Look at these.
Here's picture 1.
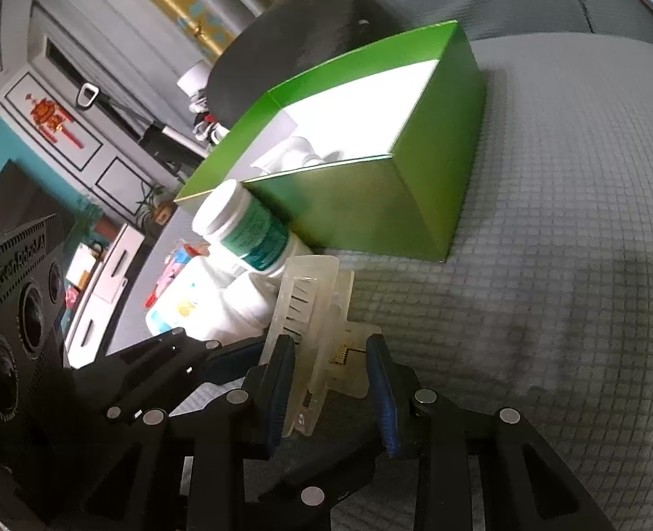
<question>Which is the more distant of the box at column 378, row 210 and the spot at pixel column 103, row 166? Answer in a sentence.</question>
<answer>The spot at pixel column 103, row 166 is deeper.</answer>
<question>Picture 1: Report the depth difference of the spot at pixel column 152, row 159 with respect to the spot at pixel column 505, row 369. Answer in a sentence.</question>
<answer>It's 191.6 cm farther away.</answer>
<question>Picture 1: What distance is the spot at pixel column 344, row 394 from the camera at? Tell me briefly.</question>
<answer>Around 12.1 cm.</answer>
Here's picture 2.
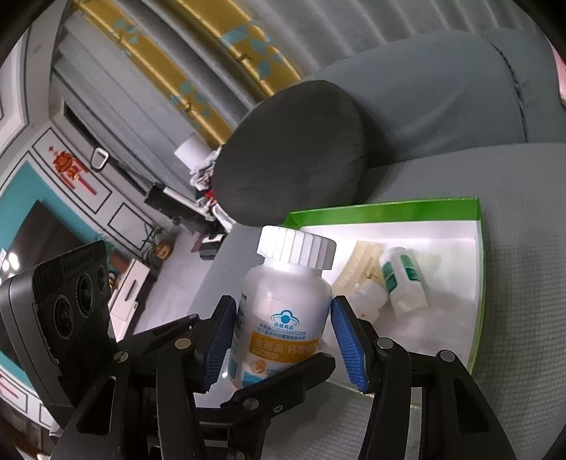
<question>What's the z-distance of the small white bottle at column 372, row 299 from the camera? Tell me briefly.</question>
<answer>Close to 20.9 cm.</answer>
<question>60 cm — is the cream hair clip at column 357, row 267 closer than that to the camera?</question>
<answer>yes</answer>
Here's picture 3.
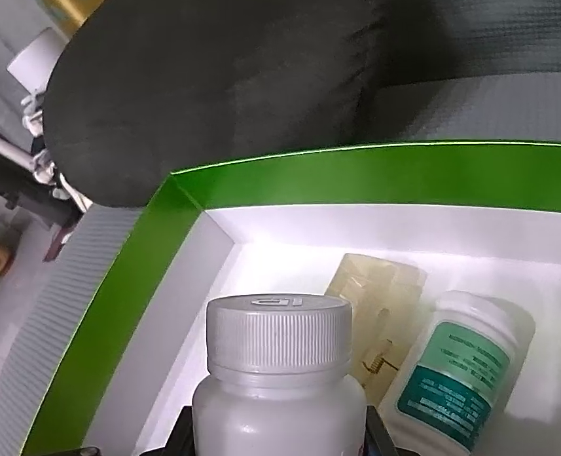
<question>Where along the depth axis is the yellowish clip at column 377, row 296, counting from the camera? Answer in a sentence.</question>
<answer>It's roughly 16.4 cm from the lens.</answer>
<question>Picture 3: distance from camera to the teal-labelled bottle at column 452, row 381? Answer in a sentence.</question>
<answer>I'd estimate 11.2 cm.</answer>
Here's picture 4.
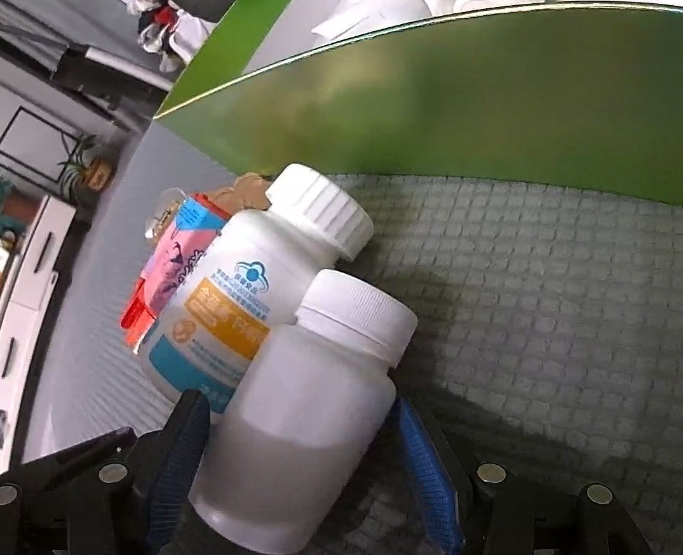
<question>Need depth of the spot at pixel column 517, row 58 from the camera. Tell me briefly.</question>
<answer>Around 7.7 cm.</answer>
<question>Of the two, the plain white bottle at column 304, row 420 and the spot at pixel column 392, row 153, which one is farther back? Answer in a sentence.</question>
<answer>My answer is the spot at pixel column 392, row 153.</answer>
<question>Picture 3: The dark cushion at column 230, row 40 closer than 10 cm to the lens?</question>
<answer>no</answer>
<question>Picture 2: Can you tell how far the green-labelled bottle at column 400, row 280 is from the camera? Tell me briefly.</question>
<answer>19.9 cm from the camera.</answer>
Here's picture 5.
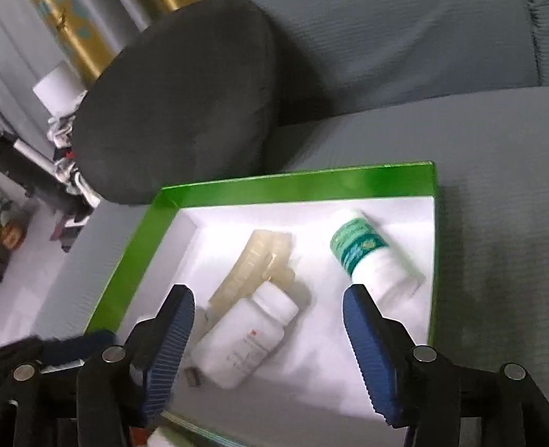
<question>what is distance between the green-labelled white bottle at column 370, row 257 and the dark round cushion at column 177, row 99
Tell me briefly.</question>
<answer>Approximately 28.8 cm.</answer>
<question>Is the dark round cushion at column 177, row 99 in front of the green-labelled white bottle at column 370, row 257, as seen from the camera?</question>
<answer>no</answer>
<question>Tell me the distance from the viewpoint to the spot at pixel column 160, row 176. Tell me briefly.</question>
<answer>About 38.9 cm.</answer>
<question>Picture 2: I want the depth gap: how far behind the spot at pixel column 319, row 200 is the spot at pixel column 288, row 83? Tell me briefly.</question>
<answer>Just about 44.0 cm.</answer>
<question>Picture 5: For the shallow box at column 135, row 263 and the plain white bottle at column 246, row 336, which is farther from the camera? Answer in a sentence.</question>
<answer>That's the shallow box.</answer>
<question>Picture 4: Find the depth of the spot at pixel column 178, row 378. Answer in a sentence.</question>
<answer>It's about 11.4 cm away.</answer>
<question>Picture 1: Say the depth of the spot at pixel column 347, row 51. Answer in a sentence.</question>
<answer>It's about 27.4 cm away.</answer>
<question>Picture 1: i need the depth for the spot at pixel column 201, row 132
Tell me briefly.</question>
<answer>Depth: 71.3 cm.</answer>
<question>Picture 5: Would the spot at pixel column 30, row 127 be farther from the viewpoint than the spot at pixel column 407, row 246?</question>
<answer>yes</answer>
